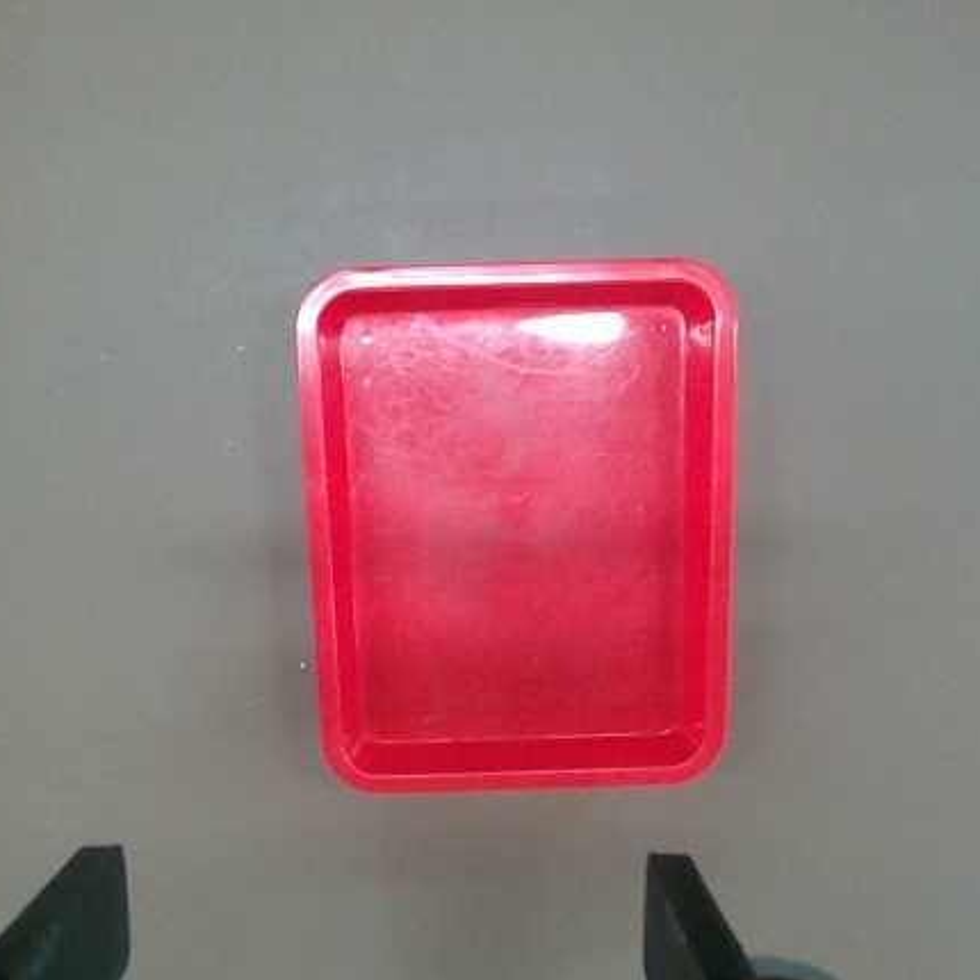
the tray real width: 26.6 centimetres
